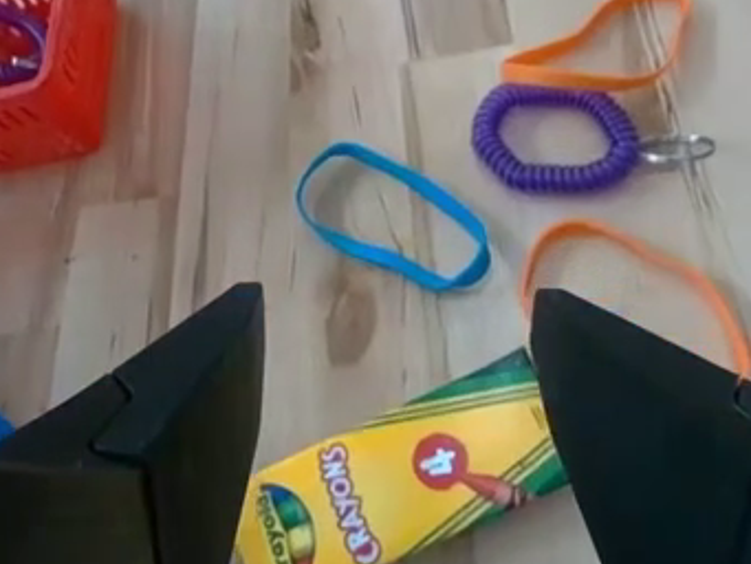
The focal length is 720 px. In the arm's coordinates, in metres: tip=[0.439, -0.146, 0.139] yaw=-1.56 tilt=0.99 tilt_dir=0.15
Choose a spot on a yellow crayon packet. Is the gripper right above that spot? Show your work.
Yellow crayon packet: at (406, 487)
Where the gripper would land: (450, 497)
Gap right in the image ≈ -0.012 m
Gap up in the image ≈ 0.003 m
Image right, in the arm's axes = (cos(yaw), sin(yaw)) = (cos(-1.56), sin(-1.56)) = (0.011, -1.000)
Image up, in the arm's axes = (-sin(yaw), cos(yaw)) = (1.000, 0.011)
Move = gap right × image right + gap up × image up = -0.012 × (0.011, -1.000) + 0.003 × (1.000, 0.011) = (0.003, 0.012) m
Target = tip + move = (0.439, -0.146) + (0.003, 0.012) = (0.442, -0.134) m
Length of the move = √(0.003² + 0.012²) = 0.012 m
Lined up (within 0.02 m)? 0.012 < 0.02, so yes
